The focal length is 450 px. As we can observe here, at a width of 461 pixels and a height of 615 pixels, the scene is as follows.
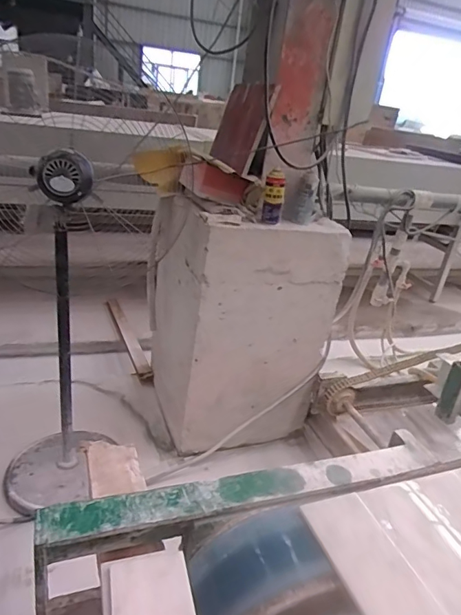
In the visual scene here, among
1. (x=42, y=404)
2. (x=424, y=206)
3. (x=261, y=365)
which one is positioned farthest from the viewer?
(x=424, y=206)

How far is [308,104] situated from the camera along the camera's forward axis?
1.472 metres

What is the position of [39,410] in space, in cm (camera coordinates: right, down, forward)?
(-77.1, 41.6, 181.9)

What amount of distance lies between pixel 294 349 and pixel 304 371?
0.122 meters

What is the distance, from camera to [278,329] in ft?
5.298

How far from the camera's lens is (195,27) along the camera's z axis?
1526mm

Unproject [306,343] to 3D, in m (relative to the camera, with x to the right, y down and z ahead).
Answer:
(0.284, 0.135, 1.684)

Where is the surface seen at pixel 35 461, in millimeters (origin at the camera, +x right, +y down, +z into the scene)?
(-683, 539, 1578)

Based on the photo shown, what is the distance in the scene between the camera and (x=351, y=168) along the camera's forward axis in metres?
2.695

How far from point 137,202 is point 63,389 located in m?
1.212

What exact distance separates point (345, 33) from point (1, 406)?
184.6 cm

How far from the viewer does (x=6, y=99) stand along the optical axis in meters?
2.384

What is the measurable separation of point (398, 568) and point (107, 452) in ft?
1.755

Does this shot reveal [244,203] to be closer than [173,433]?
Yes

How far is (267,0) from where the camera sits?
1.327 metres

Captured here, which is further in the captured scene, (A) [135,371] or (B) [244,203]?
(A) [135,371]

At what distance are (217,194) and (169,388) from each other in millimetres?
879

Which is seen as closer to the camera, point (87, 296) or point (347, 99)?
point (347, 99)

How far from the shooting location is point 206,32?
1531 mm

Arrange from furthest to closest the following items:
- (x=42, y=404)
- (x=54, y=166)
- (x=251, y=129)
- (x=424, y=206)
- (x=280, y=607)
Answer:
(x=424, y=206)
(x=42, y=404)
(x=251, y=129)
(x=54, y=166)
(x=280, y=607)

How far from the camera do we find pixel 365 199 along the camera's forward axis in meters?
2.080

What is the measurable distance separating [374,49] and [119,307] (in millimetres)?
1818

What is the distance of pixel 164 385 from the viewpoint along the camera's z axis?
202.1cm
